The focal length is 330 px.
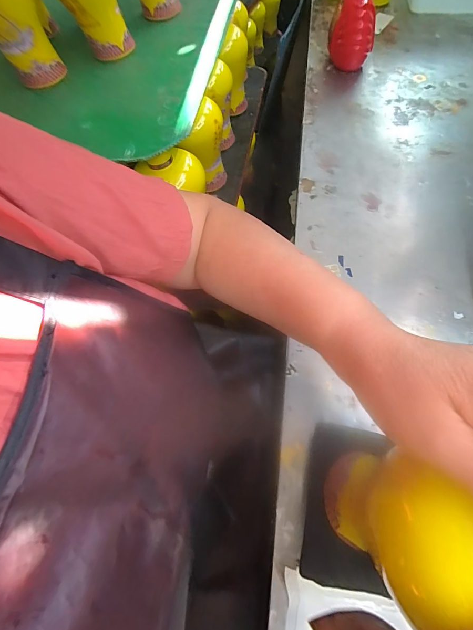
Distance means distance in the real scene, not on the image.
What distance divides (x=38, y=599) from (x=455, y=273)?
20.50 inches

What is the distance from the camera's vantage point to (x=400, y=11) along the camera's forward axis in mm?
690

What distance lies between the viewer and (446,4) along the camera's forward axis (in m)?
0.699

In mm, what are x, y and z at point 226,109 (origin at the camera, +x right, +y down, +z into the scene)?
(-18, -408, 603)

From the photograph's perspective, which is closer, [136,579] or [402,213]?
[136,579]

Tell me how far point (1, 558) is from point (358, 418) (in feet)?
1.070

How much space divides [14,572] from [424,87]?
0.879m

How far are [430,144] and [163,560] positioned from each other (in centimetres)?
68.1

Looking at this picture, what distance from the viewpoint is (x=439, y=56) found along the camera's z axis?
63.0cm

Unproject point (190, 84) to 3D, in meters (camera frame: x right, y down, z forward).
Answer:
(-0.065, -0.331, 0.436)

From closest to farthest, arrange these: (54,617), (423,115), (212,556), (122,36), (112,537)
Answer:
1. (54,617)
2. (112,537)
3. (212,556)
4. (122,36)
5. (423,115)

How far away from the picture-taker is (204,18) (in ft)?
1.618

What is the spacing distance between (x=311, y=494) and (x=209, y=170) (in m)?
0.525

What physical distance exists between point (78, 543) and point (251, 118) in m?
0.792

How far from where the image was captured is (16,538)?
189 mm

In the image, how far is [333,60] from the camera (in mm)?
636

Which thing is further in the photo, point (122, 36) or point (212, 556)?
point (122, 36)

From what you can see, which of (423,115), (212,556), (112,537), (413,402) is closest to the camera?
(413,402)

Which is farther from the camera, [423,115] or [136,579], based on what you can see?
[423,115]

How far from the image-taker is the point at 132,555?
226 millimetres

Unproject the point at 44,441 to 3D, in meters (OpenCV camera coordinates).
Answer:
(-0.097, 0.061, 0.197)

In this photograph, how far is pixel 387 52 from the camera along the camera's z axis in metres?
0.657

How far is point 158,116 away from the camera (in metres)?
0.429
